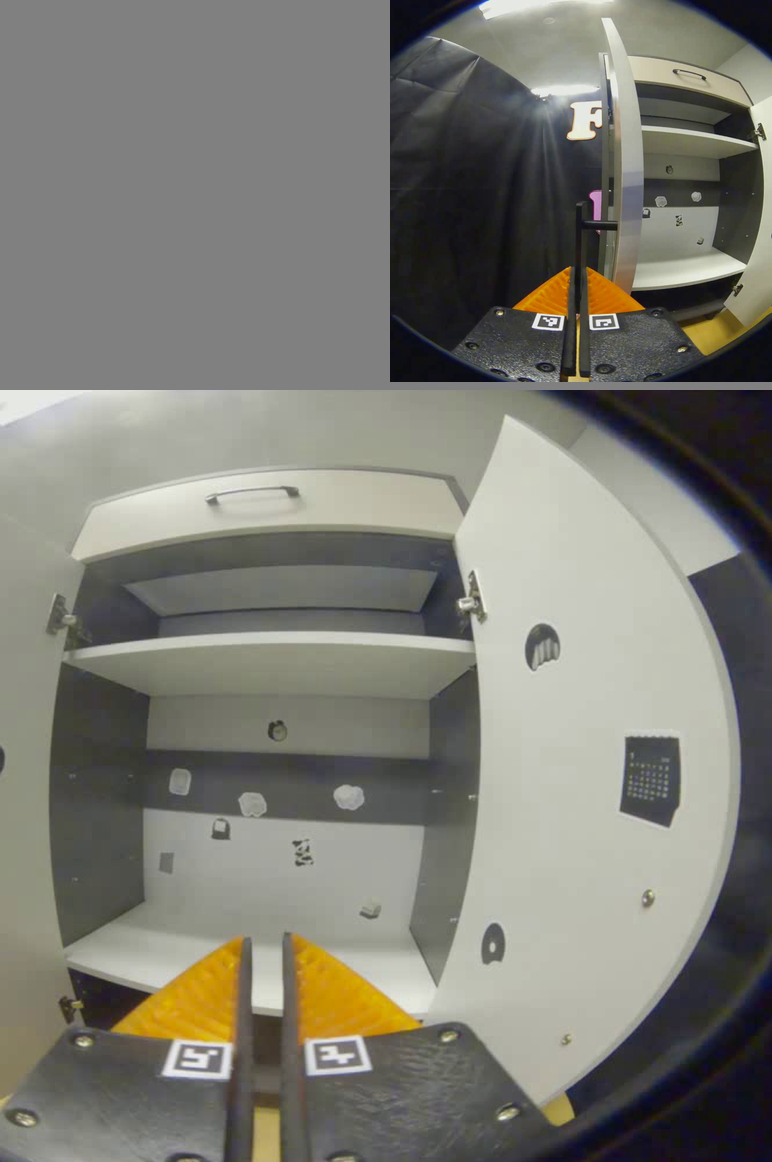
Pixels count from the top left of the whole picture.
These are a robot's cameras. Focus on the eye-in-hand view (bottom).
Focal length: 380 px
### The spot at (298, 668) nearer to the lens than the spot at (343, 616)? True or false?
true

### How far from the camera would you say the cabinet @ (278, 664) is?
46.0 cm

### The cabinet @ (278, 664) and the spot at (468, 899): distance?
40.6 cm

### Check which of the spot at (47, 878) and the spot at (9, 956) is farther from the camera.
the spot at (47, 878)

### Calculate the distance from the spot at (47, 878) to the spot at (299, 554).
62.5 cm

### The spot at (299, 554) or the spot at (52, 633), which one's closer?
the spot at (52, 633)

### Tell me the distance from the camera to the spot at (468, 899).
39.5 cm

